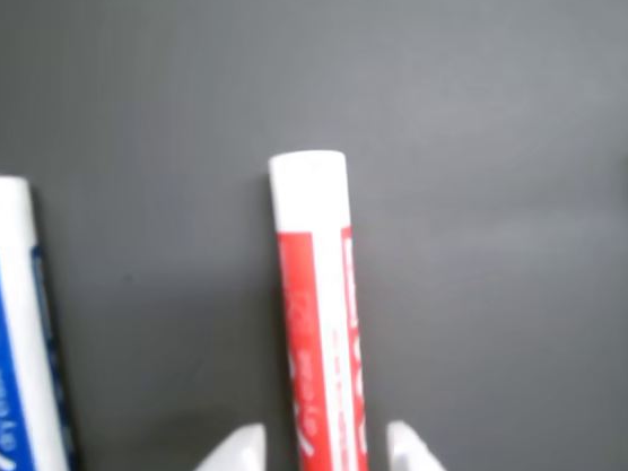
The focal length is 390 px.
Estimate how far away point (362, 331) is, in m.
0.104
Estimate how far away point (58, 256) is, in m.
0.106
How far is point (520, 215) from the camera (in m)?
0.101
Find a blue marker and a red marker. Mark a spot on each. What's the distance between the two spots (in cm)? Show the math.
Blue marker: pixel (25, 354), depth: about 9.2 cm
Red marker: pixel (322, 347), depth: about 8.7 cm
Difference in the image plane: about 7.1 cm
Depth difference = 9.2 - 8.7 = 0.5 cm
Total distance = sqrt(difference in the image plane^2 + depth difference^2) = sqrt(7.1^2 + 0.5^2) = 7.1 cm
